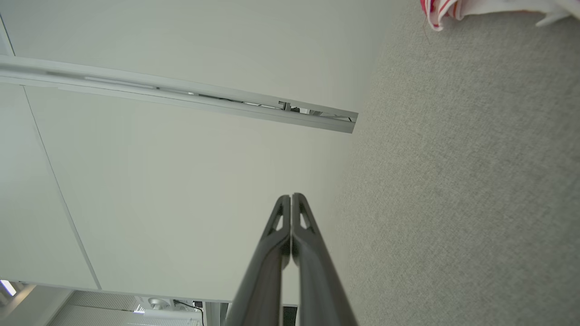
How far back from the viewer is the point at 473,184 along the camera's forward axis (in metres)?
0.152

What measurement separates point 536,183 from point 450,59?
0.410 feet

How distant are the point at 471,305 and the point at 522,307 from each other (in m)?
0.033

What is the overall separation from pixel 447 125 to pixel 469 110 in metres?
0.022

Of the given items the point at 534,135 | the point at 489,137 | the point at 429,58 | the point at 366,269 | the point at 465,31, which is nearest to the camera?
the point at 534,135

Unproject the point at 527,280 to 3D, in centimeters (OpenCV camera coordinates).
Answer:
(12.7, 6.2, 11.1)

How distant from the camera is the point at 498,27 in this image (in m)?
0.147

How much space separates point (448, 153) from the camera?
0.577 feet

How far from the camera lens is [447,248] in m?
0.165

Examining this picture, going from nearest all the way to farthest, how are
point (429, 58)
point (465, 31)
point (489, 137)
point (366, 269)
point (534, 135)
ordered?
point (534, 135), point (489, 137), point (465, 31), point (429, 58), point (366, 269)

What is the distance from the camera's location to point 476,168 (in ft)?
0.494

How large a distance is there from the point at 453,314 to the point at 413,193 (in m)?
0.098

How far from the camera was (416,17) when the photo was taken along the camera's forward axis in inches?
9.96

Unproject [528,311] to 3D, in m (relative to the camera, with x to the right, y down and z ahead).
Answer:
(0.125, 0.078, 0.109)

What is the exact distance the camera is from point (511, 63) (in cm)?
13.5

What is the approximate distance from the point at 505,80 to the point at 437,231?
0.381 ft

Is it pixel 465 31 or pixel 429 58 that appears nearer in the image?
pixel 465 31

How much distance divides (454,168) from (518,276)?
0.257 feet

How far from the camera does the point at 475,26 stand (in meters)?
0.167

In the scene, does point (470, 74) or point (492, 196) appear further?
point (470, 74)

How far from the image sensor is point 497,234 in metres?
0.131

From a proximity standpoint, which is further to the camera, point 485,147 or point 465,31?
point 465,31

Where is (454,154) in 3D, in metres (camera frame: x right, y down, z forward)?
(0.128, -0.006, 0.171)
